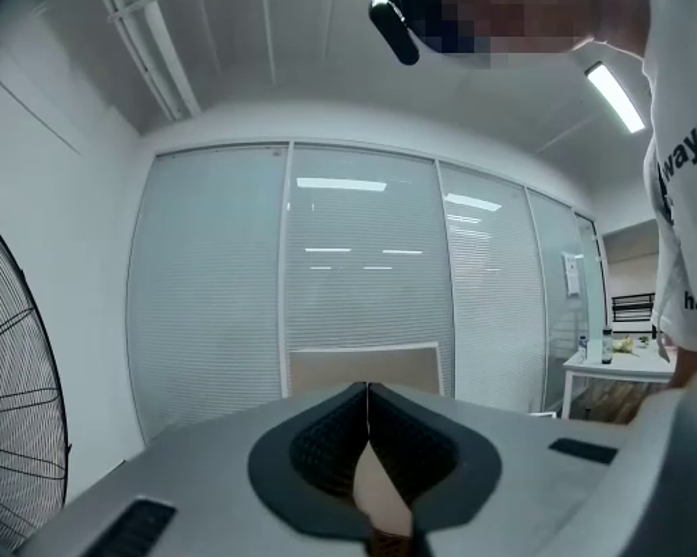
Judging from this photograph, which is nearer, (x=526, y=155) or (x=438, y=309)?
(x=438, y=309)

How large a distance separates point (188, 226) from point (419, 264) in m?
1.546

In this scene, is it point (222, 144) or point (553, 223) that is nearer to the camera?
point (222, 144)

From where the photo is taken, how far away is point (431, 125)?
1537mm

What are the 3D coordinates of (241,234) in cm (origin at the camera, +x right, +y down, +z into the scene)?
(-66.4, -27.2, 119.7)

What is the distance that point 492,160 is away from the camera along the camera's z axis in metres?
1.605

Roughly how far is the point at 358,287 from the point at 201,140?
1610 mm

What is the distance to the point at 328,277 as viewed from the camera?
123.1 centimetres

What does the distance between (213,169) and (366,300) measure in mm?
1386

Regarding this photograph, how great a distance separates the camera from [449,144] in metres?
1.535

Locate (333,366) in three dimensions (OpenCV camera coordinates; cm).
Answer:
(-2.2, 12.0, 26.9)

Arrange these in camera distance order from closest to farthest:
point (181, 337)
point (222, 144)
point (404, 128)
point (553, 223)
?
1. point (181, 337)
2. point (222, 144)
3. point (404, 128)
4. point (553, 223)

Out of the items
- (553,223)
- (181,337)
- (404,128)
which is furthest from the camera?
(553,223)

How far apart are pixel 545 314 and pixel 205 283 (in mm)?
2805

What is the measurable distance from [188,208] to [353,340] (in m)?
1.386

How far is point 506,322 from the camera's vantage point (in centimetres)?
137.5

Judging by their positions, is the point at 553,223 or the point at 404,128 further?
the point at 553,223

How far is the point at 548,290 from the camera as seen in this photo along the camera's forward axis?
150.5cm

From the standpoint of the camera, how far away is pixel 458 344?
1.290 m

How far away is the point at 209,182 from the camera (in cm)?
121.0

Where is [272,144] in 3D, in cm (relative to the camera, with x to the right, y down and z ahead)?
(-55.8, -95.6, 130.0)

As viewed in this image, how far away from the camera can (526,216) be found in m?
1.576

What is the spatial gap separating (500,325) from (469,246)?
27.25 inches
